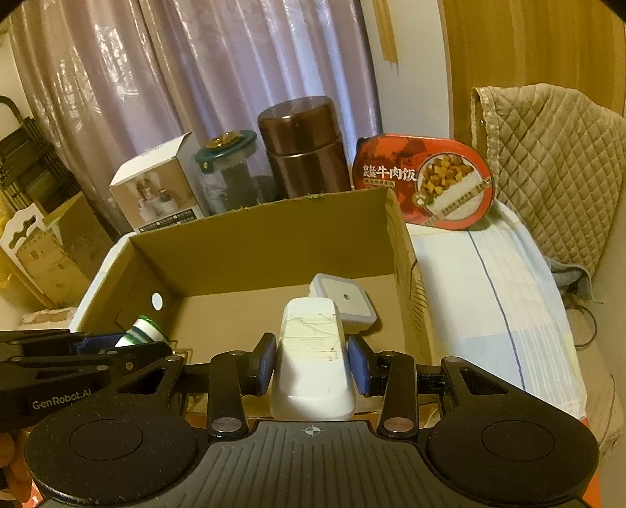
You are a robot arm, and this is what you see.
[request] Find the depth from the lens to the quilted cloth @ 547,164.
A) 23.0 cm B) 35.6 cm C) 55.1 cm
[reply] B)
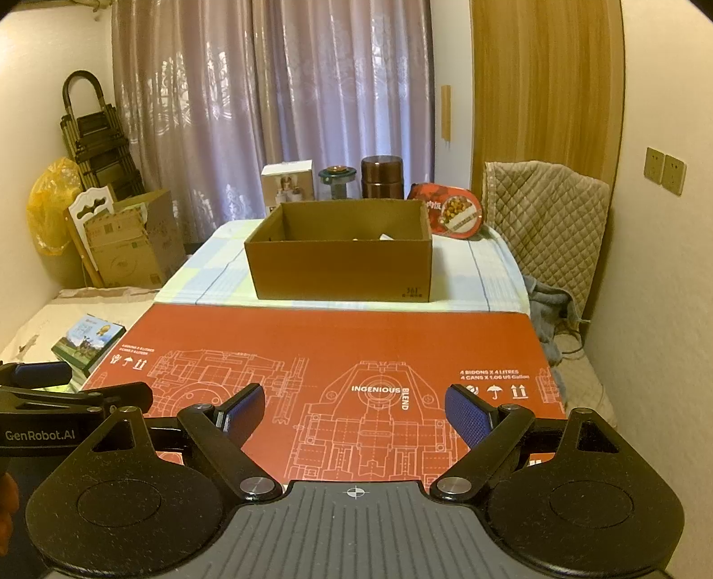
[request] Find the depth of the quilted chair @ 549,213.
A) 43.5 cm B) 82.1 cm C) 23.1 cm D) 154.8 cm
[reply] B)
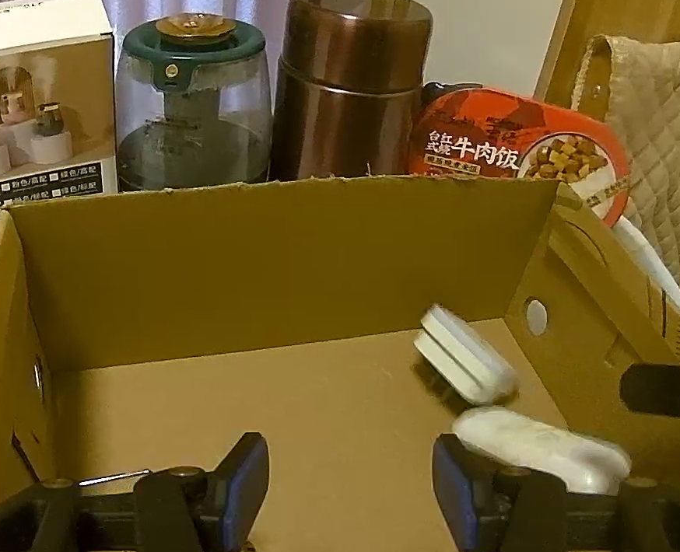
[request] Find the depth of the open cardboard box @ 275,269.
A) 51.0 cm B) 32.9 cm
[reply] B)
